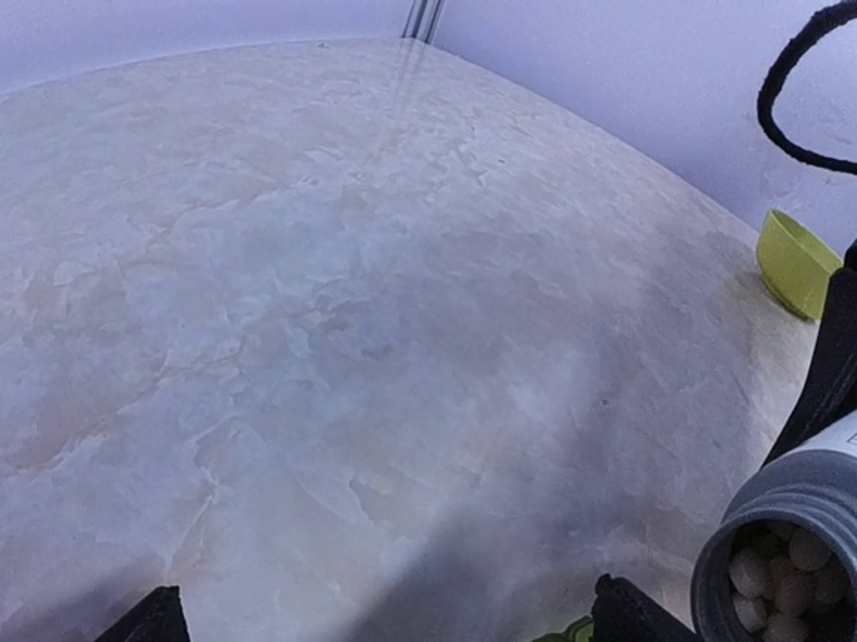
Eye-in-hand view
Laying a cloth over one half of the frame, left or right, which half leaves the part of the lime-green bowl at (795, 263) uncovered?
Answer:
left
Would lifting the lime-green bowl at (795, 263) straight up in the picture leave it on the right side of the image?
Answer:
yes
